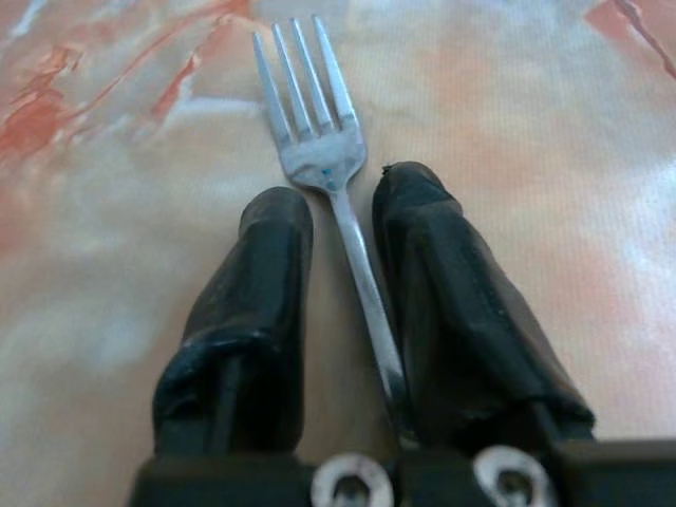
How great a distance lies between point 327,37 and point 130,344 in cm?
11.0

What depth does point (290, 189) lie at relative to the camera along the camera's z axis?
0.359 ft

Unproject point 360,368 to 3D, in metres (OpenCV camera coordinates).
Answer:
(0.004, 0.024, 0.085)

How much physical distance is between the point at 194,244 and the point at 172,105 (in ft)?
0.178

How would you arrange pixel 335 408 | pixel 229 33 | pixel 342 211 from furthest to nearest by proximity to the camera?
pixel 229 33 > pixel 342 211 > pixel 335 408

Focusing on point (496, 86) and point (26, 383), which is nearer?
point (26, 383)

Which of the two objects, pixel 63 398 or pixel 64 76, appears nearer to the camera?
pixel 63 398

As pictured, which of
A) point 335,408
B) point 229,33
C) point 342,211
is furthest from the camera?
point 229,33

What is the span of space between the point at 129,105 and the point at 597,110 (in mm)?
141

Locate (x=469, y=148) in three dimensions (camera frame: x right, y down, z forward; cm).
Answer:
(3.6, -2.7, 11.7)

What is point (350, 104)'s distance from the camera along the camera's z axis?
12.2 cm

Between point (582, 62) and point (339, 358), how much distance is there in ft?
0.365

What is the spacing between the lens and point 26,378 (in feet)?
0.310

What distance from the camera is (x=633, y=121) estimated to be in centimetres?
11.3

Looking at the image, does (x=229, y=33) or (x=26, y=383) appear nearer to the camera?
(x=26, y=383)

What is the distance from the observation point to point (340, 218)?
0.363 feet

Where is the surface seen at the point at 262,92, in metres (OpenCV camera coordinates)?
(-0.024, -0.049, 0.133)

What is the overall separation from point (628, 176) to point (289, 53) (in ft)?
0.340

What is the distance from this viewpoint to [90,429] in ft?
0.293

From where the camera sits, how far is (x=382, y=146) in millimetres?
119

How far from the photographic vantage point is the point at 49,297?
106mm

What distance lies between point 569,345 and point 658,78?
82 mm

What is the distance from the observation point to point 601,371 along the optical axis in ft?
0.277
